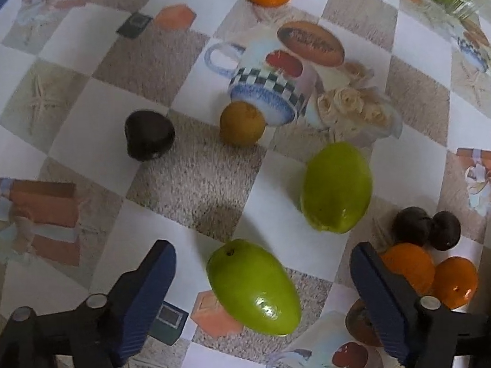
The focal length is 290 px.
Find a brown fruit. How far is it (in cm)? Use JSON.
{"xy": [242, 123], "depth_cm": 15.3}
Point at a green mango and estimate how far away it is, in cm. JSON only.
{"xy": [252, 288], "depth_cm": 12.0}
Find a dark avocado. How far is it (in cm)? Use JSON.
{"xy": [148, 135], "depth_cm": 14.2}
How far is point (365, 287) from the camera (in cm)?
9.2
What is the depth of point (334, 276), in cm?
16.0
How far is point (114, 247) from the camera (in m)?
0.145
